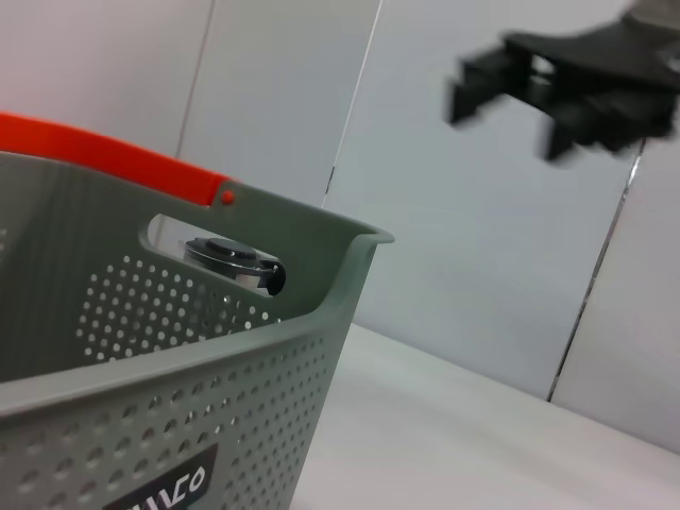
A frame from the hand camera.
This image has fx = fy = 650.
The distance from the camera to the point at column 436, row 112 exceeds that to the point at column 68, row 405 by 698 millimetres.
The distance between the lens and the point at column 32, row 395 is 144 millimetres.
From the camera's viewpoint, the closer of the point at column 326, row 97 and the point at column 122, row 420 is the point at column 122, row 420.
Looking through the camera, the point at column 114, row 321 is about 442 millimetres away.
